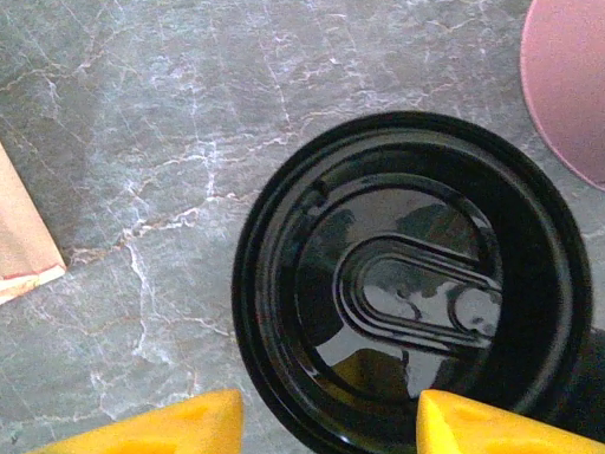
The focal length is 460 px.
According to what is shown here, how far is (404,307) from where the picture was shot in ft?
0.417

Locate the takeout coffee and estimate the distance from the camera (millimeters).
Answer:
(411, 296), 127 millimeters

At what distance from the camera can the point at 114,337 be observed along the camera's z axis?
0.550 ft

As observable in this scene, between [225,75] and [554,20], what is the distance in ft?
0.382

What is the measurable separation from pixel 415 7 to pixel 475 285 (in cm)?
10.7

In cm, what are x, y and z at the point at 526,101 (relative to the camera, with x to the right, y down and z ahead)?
(8.6, -4.8, 17.2)

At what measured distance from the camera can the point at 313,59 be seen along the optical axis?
16.9 cm

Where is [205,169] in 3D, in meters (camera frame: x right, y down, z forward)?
(-0.035, -0.020, 0.168)

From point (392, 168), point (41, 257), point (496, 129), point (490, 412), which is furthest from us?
point (496, 129)

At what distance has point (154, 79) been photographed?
16.7 cm

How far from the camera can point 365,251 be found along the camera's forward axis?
0.417 ft

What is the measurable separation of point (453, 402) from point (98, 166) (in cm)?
14.1

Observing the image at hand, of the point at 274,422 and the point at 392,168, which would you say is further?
the point at 274,422

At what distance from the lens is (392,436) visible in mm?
119

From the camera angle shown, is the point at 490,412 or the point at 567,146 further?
the point at 567,146

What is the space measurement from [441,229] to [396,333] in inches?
1.25

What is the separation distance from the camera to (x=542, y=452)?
0.067 metres

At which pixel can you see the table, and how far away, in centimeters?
(125, 101), 16.7 centimeters

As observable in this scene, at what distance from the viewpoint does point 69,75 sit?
166 millimetres
